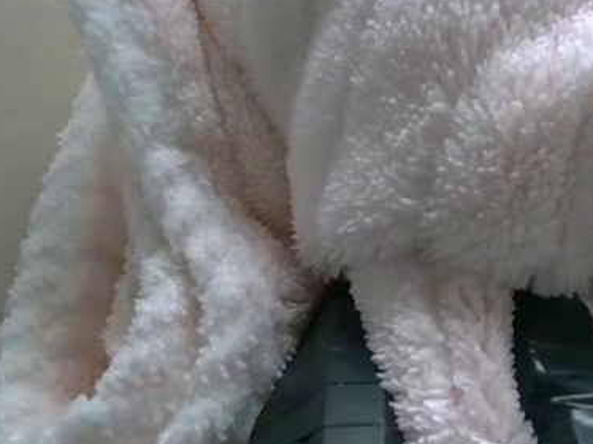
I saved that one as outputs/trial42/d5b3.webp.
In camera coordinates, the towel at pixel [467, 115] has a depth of 2.3 inches.
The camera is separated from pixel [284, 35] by 3.1 inches.
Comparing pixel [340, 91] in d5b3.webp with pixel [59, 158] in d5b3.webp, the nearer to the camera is pixel [340, 91] in d5b3.webp.
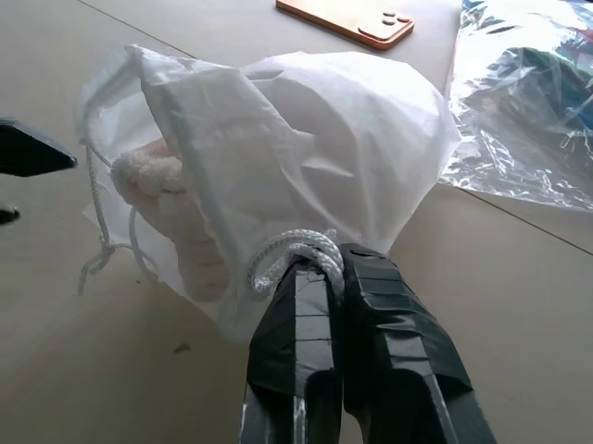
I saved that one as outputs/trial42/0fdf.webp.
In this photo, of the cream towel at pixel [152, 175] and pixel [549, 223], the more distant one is pixel [549, 223].
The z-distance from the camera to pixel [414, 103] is 7.1 inches.
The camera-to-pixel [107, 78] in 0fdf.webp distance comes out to 5.5 inches.
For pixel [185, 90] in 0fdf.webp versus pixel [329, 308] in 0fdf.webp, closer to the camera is pixel [329, 308] in 0fdf.webp.
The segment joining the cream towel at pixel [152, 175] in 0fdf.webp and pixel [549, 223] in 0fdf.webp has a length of 9.8 inches.
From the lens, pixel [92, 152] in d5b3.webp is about 4.0 inches away.
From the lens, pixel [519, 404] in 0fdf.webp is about 7.1 inches away.
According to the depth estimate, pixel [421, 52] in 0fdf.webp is 13.6 inches from the camera.
